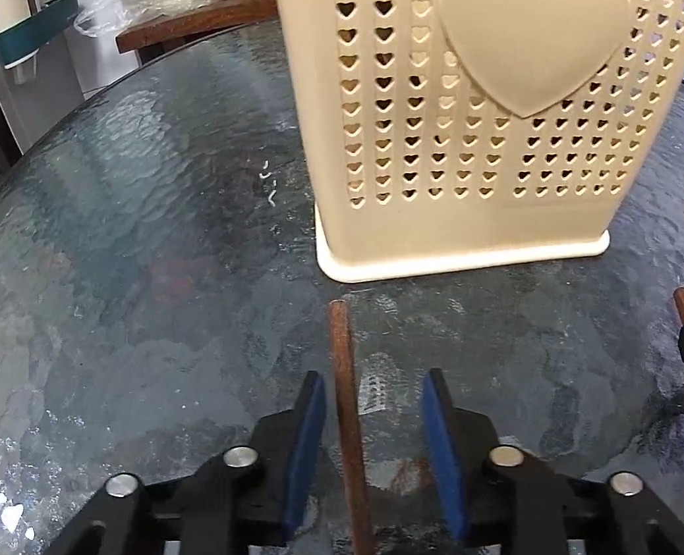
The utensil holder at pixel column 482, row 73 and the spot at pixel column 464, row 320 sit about 9 cm from each other.
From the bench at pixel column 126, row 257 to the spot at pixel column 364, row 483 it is 15 cm.
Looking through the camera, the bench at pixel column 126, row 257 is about 18 cm away.
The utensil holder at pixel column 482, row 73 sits 9 cm from the camera.
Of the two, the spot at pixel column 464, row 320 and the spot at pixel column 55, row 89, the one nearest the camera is the spot at pixel column 464, row 320.
